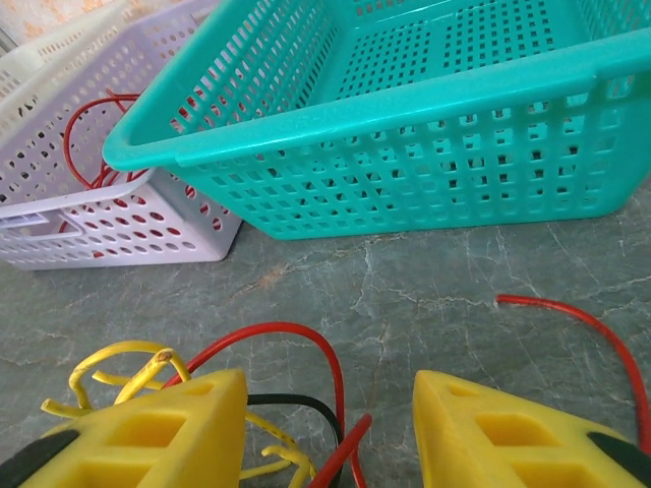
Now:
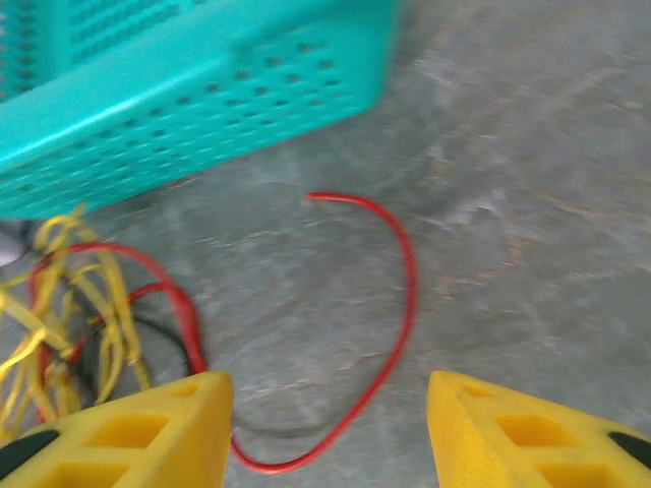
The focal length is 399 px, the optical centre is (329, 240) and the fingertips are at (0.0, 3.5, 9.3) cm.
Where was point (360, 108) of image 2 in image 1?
[593, 212]
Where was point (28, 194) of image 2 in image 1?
[267, 196]
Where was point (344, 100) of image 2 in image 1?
[590, 194]
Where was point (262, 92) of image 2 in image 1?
[535, 156]
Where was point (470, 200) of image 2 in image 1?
out of view
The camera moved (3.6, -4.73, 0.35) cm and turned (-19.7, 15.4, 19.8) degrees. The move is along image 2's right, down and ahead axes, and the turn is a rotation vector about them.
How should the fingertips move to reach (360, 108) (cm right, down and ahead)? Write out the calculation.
Match in image 1: (593, 212)
Lens distortion: small
Without the rotation = (593, 212) rotated by (19.7, -15.4, -19.8) degrees = (434, 7)
Parallax in y = 7 - 108 = -101 px
Pixels from centre = 7 - 240 = -233 px
Depth = (focal length × move down - pixels from centre × move ahead) / parallax = (399 × (-4.73) - (-233) × 0.35) / (-101) = (-1887.27 - (-81.55)) / (-101) = -1805.72 / (-101) = 17.9 cm
Right of the camera = (x - centre x) × depth / focal length = (360 - 329) × 17.9 / 399 = 1.4 cm
Down from the camera = (y - centre y) × depth / focal length = (108 - 240) × 17.9 / 399 = -5.9 cm
From the fingertips = (right, down, depth) - fingertips = (1.4, -5.9, 17.9) - (0.0, 3.5, 9.3) = (1.4, -9.4, 8.6) cm
Between the fingers? no
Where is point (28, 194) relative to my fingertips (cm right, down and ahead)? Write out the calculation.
Match in image 1: (267, 196)
Lens distortion: small
Without the rotation = (267, 196) rotated by (19.7, -15.4, -19.8) degrees = (97, 87)
Parallax in y = 87 - 194 = -107 px
Pixels from centre = 87 - 240 = -153 px
Depth = (focal length × move down - pixels from centre × move ahead) / parallax = (399 × (-4.73) - (-153) × 0.35) / (-107) = (-1887.27 - (-53.55)) / (-107) = -1833.72 / (-107) = 17.1 cm
Right of the camera = (x - centre x) × depth / focal length = (28 - 329) × 17.1 / 399 = -12.9 cm
Down from the camera = (y - centre y) × depth / focal length = (194 - 240) × 17.1 / 399 = -2.0 cm
From the fingertips = (right, down, depth) - fingertips = (-12.9, -2.0, 17.1) - (0.0, 3.5, 9.3) = (-12.9, -5.5, 7.8) cm
Between the fingers? no
